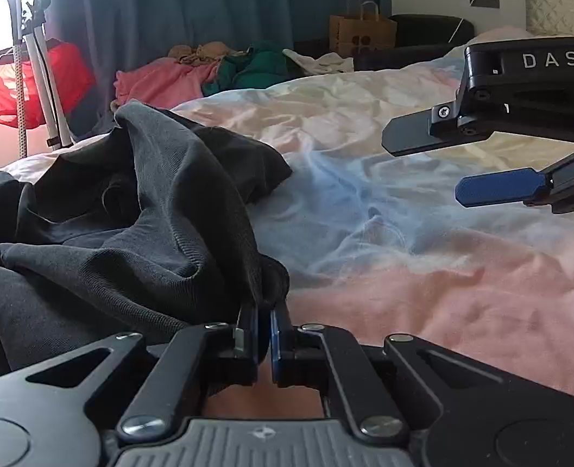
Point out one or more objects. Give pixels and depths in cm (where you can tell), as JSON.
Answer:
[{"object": "bedsheet", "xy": [369, 137], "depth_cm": 49.8}, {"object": "black garment", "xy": [98, 224]}, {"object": "paper bag", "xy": [361, 34], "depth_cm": 181.2}]

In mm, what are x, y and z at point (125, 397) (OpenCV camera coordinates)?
(-33, 35, 76)

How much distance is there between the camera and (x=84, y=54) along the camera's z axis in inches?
57.79

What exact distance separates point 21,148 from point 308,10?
1.527 m

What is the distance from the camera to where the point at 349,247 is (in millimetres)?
300

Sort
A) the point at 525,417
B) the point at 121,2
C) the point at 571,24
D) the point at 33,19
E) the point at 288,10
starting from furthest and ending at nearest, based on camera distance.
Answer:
the point at 288,10
the point at 121,2
the point at 571,24
the point at 33,19
the point at 525,417

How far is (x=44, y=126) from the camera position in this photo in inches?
48.85

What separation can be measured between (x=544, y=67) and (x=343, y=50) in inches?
76.35

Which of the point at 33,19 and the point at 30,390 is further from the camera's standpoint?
the point at 33,19

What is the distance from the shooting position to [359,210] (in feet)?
1.127

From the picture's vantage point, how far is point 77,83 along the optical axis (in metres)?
1.272

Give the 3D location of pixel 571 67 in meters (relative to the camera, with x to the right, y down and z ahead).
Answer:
(0.111, -0.061, 0.120)

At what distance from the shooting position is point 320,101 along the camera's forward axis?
68.4 centimetres

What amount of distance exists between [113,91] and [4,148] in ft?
1.986

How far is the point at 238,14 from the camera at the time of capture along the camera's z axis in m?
1.742

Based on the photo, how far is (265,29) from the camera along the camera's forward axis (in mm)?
1828

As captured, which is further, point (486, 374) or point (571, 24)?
point (571, 24)

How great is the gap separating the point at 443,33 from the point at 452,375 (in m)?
2.058
